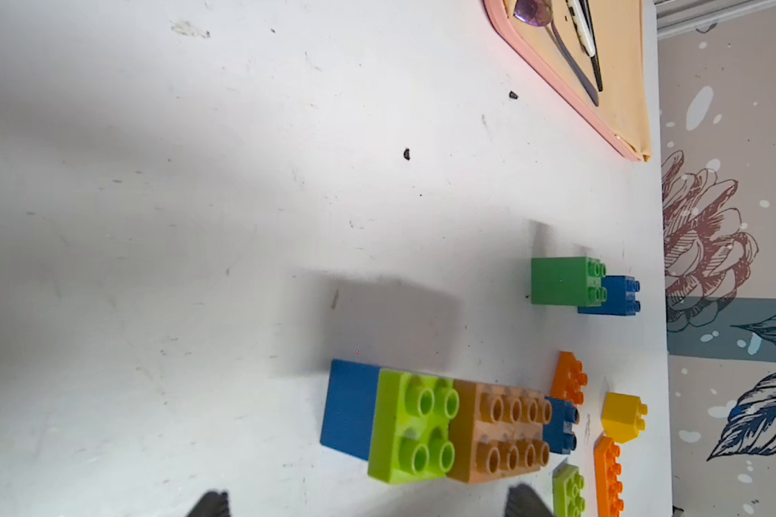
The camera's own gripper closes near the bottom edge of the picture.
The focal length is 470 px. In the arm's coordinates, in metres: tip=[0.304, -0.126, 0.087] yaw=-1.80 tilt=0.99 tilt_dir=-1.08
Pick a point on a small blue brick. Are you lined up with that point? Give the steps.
Small blue brick: at (353, 380)
Where the gripper would land if it went straight down: (181, 438)
Error right in the picture: about 0.063 m
Error up in the picture: about 0.011 m
Picture right, in the arm's axes = (cos(yaw), sin(yaw)) = (cos(-1.80), sin(-1.80)) = (-0.227, -0.974)
Picture up, in the arm's axes = (-sin(yaw), cos(yaw)) = (0.974, -0.227)
Move = error right * picture right + error up * picture up = 0.063 * (-0.227, -0.974) + 0.011 * (0.974, -0.227) = (-0.004, -0.064) m
Target = tip + move = (0.304, -0.126) + (-0.004, -0.064) = (0.300, -0.190) m
Length of the move = sqrt((-0.004)^2 + (-0.064)^2) = 0.064 m
Lined up (within 0.02 m)? 0.064 >= 0.02, so no
